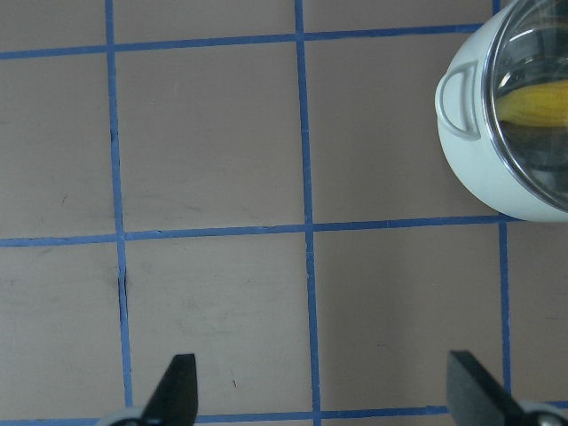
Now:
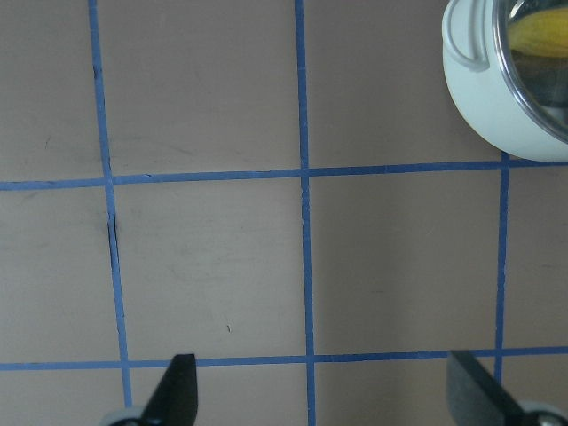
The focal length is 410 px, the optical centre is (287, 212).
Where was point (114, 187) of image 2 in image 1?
[126, 243]
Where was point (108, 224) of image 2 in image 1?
[118, 279]
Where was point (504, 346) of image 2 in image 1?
hidden
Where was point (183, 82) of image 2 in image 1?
[194, 145]
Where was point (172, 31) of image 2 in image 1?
[185, 98]
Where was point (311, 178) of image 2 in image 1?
[315, 233]
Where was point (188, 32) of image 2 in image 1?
[199, 99]
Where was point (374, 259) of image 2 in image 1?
[378, 313]
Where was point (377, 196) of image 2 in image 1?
[380, 251]
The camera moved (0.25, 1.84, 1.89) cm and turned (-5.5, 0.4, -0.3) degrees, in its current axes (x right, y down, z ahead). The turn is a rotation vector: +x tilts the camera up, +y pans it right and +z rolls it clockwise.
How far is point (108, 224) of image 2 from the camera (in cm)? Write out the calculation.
In image 1: (118, 279)
Lens distortion: small
Without the rotation = (118, 279) rotated by (5.5, -0.4, 0.3) degrees = (116, 238)
Parallax in y = 238 − 224 = 14 px
Pixels from centre = 238 − 212 = 26 px
Depth = (focal length × move down − pixels from centre × move ahead) / parallax = (410 × 1.84 − 26 × 1.89) / 14 = (754.4 − 49.14) / 14 = 705.26 / 14 = 50.4 cm
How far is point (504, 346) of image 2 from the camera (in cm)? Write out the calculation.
In image 1: hidden, so can't triangulate
Estimated depth ≈ 52.0 cm
